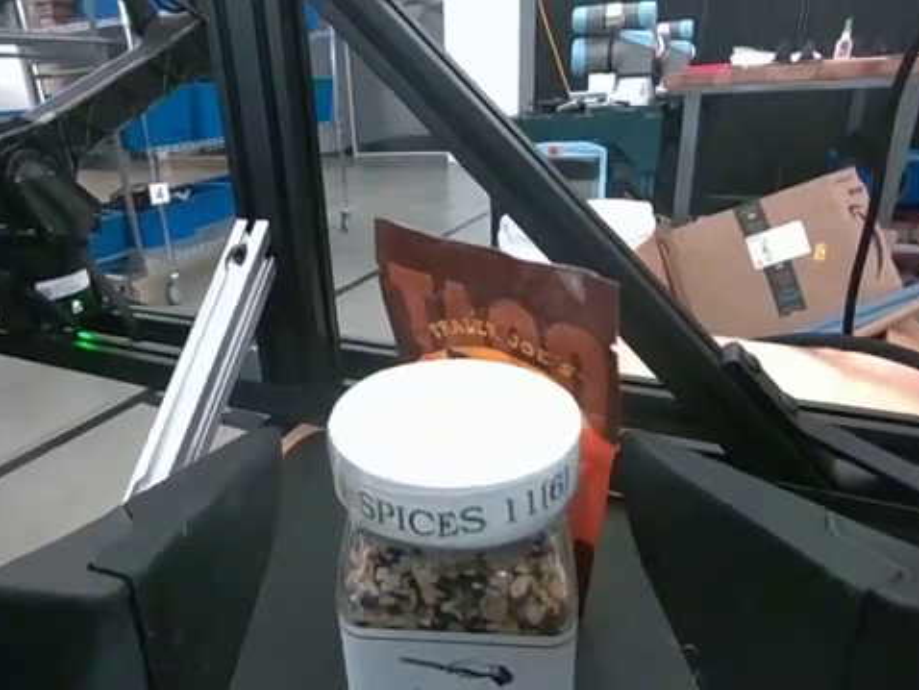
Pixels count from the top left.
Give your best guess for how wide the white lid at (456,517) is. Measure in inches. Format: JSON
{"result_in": 1.6}
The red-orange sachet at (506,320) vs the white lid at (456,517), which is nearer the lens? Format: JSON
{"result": "white lid"}
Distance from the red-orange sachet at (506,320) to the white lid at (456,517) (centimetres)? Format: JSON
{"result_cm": 7.2}
